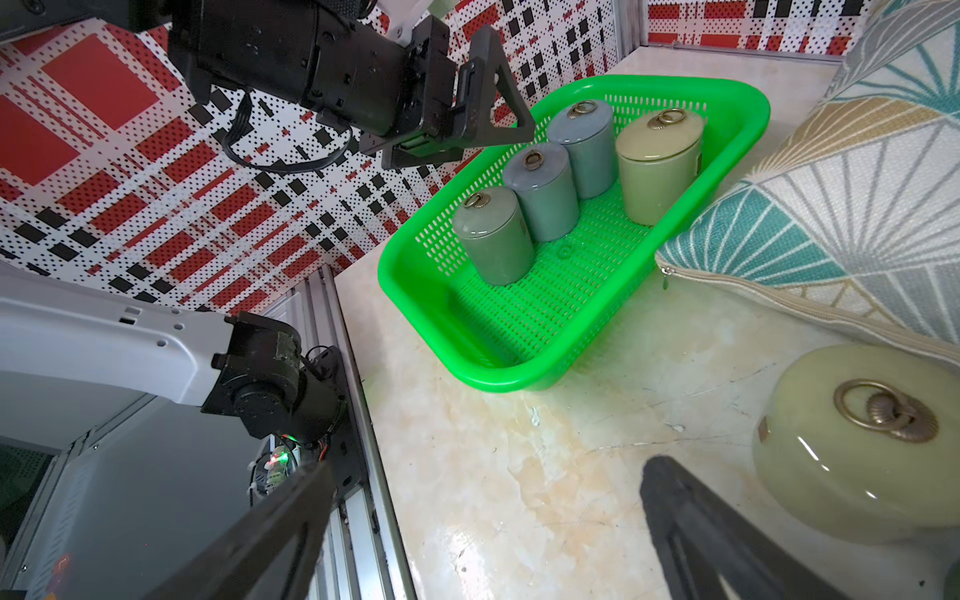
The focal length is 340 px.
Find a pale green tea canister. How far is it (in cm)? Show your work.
Pixel: (857, 447)
Endpoints: (856, 344), (856, 542)
Size in the image = 542 − 344 = 198 px
Actual size ≈ 10.0 cm
Depth = focal length × actual size ÷ size in the image = 340 × 10.0 ÷ 198 = 17.2 cm
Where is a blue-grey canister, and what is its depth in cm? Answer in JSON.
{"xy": [540, 196], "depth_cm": 38.4}
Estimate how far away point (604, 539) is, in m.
0.246
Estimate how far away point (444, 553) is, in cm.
28.2
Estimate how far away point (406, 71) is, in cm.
21.9
